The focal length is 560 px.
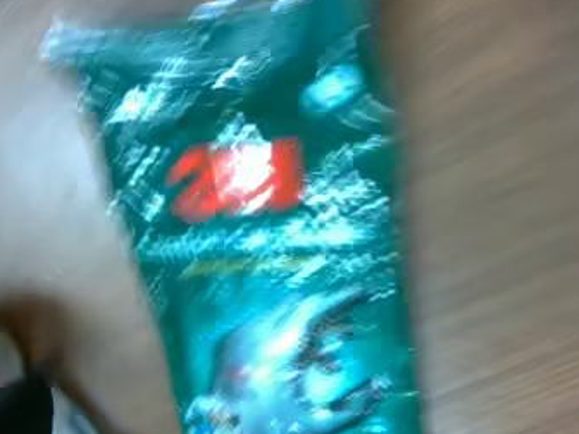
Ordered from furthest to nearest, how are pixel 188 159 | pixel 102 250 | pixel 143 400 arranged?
pixel 143 400 > pixel 102 250 > pixel 188 159

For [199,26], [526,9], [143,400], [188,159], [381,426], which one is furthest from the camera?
[143,400]

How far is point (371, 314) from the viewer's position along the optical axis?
25.8cm

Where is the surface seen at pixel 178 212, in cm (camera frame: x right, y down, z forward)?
(-5.1, -0.2, 26.4)

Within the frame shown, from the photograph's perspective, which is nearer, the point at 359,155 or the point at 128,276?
the point at 359,155

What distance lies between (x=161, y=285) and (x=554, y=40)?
20.8 cm

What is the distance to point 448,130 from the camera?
23.5 centimetres

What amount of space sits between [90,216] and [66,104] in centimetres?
5.8

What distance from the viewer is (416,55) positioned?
0.228 metres

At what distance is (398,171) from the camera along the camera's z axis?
9.72 inches

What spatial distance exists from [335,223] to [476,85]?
83mm

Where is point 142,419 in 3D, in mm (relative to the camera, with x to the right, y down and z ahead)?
(-86, 119, 338)

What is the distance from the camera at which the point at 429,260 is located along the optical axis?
0.258 meters

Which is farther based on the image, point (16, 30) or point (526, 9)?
point (16, 30)

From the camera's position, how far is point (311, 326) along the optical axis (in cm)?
26.7

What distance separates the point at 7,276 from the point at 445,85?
260 millimetres

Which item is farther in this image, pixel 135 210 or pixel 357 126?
pixel 135 210

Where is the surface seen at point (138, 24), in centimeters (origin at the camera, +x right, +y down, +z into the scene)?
(-6.8, -8.7, 25.4)

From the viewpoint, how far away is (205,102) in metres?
0.242

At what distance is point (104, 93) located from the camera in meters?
0.254

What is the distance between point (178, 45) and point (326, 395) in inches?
7.03

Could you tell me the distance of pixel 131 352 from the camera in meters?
0.322
